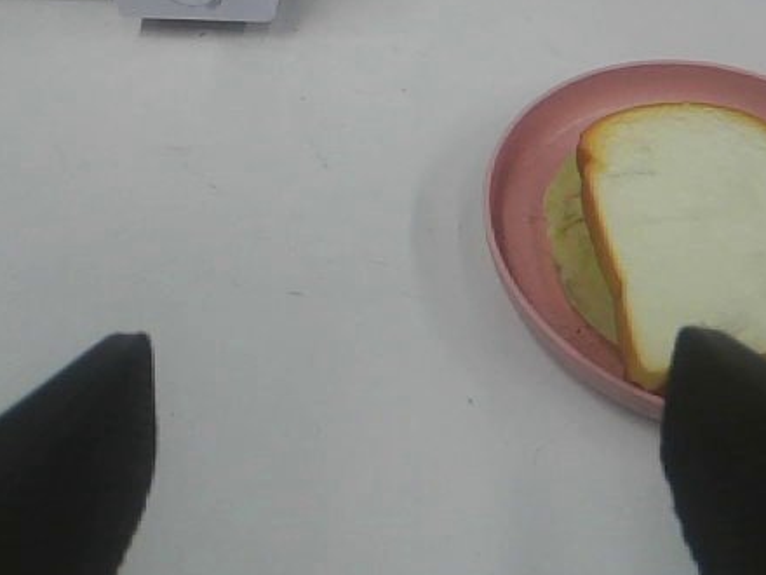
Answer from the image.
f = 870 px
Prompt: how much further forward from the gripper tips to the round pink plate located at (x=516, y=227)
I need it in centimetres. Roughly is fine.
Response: 29

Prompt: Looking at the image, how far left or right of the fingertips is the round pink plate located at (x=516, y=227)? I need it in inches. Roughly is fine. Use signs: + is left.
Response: -2

